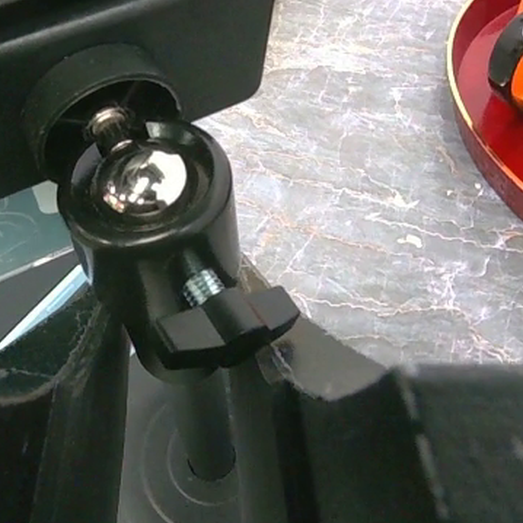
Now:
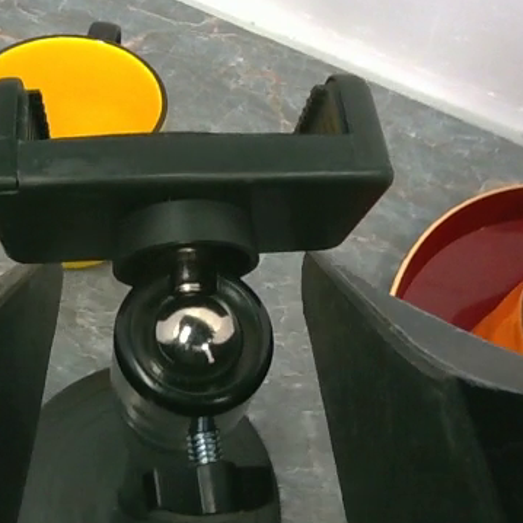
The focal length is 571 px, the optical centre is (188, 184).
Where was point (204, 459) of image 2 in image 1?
moved
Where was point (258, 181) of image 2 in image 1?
moved
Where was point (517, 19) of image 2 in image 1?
out of view
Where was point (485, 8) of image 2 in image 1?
out of view
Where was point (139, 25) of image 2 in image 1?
out of view
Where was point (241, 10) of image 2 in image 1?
out of view
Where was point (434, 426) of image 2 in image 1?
on the gripper
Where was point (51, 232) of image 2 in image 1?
on the gripper
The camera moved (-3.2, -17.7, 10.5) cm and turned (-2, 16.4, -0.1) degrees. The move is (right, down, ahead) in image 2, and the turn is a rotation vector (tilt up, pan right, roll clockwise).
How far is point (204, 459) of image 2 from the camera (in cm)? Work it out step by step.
Same point in image 1: it moved, so can't triangulate
Estimated depth ~ 9.1 cm
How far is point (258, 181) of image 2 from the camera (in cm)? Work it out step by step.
Same point in image 1: it moved, so can't triangulate
Estimated depth ~ 9.5 cm
